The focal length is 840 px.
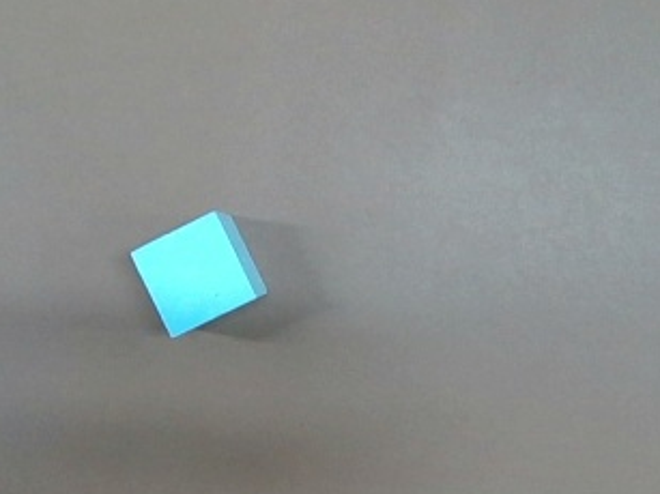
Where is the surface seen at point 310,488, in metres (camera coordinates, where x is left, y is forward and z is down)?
(0.014, 0.566, 0.169)

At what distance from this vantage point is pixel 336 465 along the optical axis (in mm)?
565

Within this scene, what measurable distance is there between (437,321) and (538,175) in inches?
4.64

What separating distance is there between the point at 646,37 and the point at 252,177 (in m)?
0.27

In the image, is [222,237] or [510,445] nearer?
[222,237]

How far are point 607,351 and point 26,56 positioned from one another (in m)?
0.44

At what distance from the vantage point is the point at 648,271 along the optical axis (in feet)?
1.81

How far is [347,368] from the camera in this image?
1.854ft

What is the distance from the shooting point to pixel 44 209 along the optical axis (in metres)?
0.58

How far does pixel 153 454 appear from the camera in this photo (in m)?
0.57

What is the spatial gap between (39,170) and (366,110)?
22.7 cm

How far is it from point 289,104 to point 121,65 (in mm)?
117

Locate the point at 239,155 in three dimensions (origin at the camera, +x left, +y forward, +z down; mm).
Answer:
(61, 571, -60)

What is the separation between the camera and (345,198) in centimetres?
56.6

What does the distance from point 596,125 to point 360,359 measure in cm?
22.1

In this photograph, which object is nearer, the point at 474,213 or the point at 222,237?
the point at 222,237

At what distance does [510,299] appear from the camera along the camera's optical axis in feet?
1.83

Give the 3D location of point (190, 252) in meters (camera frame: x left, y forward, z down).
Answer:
(0.085, 0.509, 0.004)

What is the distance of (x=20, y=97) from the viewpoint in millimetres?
582

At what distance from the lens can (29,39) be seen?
582 millimetres

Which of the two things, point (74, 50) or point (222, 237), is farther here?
point (74, 50)
